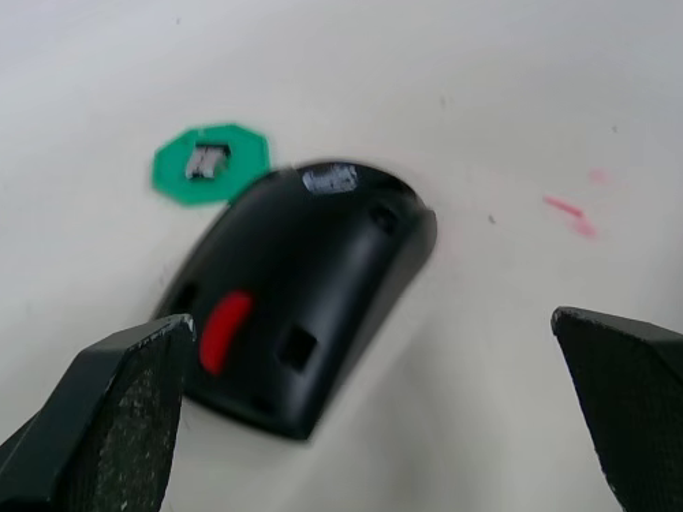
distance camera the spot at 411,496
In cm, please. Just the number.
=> 12.2
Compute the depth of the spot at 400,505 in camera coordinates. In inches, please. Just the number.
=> 4.7
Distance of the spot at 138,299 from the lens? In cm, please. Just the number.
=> 16.8
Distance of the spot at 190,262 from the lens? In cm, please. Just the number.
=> 15.9
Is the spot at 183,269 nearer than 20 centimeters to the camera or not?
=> yes
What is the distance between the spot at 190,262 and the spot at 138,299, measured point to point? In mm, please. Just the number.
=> 24
